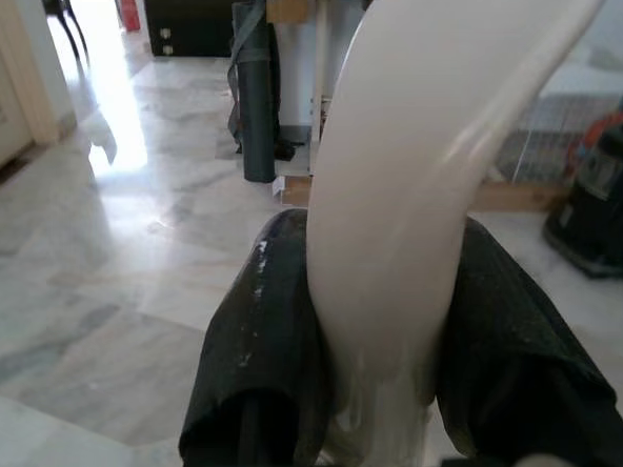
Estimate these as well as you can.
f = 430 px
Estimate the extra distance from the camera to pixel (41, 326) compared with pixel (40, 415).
6.8 inches.
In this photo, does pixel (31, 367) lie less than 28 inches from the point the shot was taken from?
No.
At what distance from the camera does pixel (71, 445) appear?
32.6 inches.
